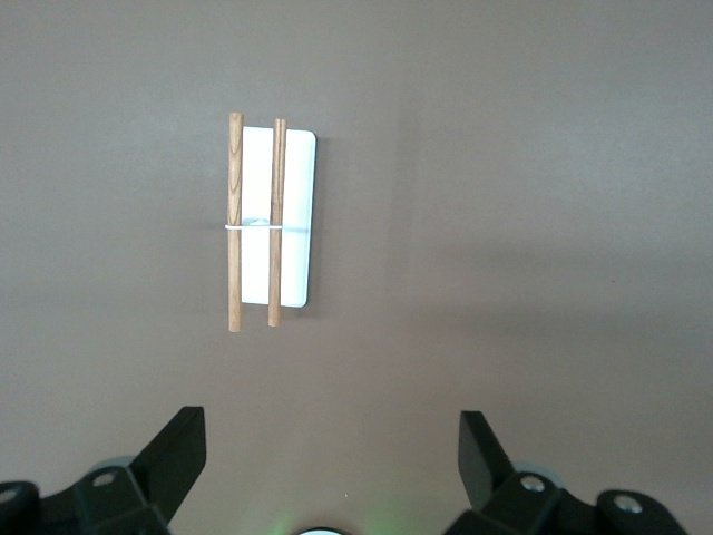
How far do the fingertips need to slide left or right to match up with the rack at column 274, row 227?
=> left by 8.7cm
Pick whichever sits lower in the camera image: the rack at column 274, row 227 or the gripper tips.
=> the gripper tips
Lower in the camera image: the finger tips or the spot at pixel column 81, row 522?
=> the spot at pixel column 81, row 522
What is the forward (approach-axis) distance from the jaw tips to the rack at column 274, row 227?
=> 33.6cm
